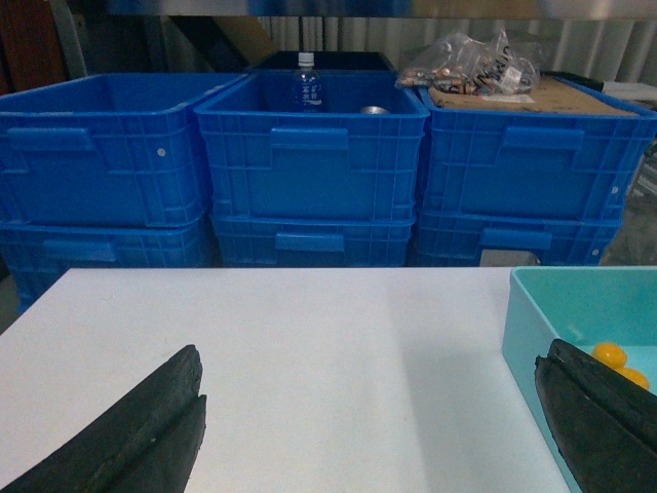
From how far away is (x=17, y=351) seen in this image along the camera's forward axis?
45.4 cm

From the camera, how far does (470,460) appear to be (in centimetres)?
34.3

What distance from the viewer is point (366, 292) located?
0.552 m

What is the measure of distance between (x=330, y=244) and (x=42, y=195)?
0.408 m

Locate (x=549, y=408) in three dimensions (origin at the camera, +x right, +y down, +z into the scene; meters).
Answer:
(0.051, 0.036, 0.099)

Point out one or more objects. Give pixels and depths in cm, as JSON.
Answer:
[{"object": "box", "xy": [529, 318], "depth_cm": 37.2}, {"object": "yellow brick", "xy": [613, 356], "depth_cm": 36.6}]

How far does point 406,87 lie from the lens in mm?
743

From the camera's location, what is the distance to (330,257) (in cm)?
65.2

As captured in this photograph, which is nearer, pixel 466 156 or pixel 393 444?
pixel 393 444

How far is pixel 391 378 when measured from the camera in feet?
1.379

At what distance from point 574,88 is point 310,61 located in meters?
0.513

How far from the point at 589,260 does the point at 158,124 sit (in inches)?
26.41

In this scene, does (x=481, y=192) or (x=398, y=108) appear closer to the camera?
(x=481, y=192)

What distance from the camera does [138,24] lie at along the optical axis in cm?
107.2

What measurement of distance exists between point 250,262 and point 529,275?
415mm

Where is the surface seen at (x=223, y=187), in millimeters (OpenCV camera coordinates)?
(-168, -101, 604)

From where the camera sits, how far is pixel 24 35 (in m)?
0.840

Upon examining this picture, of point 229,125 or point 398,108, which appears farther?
point 398,108
